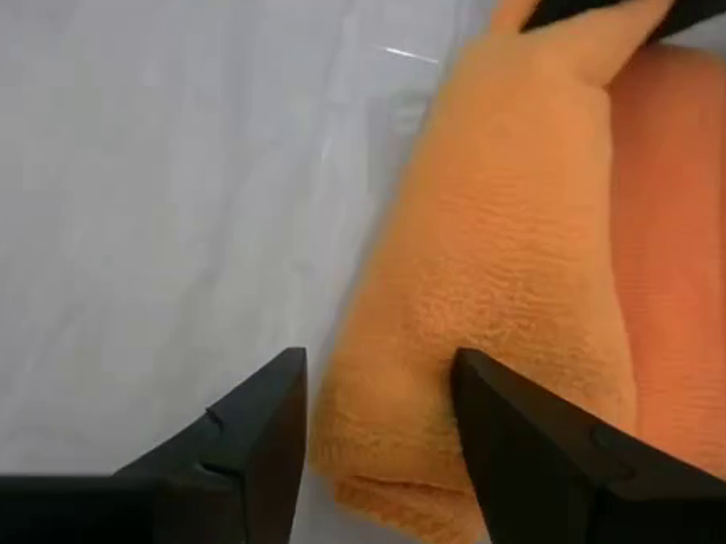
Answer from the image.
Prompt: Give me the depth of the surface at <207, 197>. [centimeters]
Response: about 14.2 centimeters

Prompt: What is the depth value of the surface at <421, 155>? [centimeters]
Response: about 13.9 centimeters

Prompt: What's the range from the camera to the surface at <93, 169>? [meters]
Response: about 0.138 meters

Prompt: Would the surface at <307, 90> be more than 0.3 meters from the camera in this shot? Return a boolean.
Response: false

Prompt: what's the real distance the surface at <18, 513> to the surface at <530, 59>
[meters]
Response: about 0.148 meters

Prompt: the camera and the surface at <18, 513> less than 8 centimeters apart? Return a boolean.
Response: true

